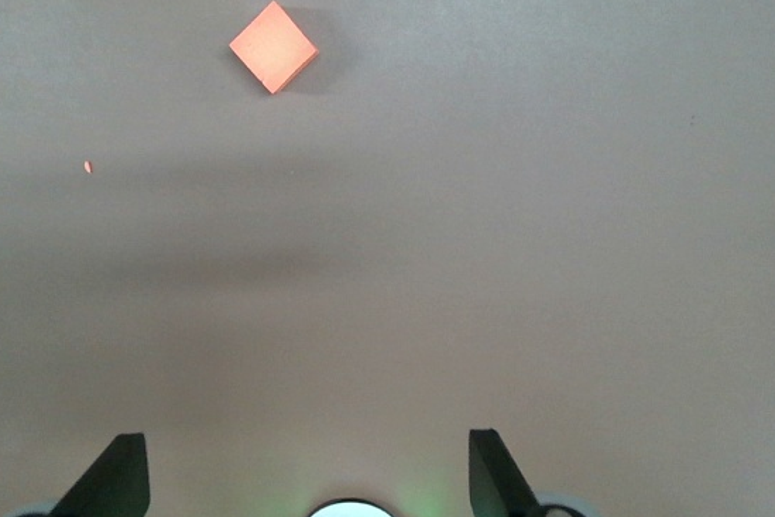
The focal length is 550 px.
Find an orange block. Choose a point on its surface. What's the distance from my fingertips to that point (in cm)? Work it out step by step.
Where the fingertips would meet: pixel (309, 438), depth: about 16.4 cm
Orange block: pixel (274, 48), depth: about 52.7 cm
Forward = object depth - fingertip depth = 52.7 - 16.4 = 36.3 cm
Right of the fingertips: about -5.7 cm
Down from the fingertips: about -24.4 cm
Distance = sqrt(forward^2 + right^2 + down^2) = sqrt(36.3^2 + (-5.7)^2 + (-24.4)^2) = 44.1 cm
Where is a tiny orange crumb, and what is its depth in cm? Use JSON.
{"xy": [88, 165], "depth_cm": 62.7}
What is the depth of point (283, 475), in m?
0.746
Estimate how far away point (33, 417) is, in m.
0.738
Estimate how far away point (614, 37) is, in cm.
55.9
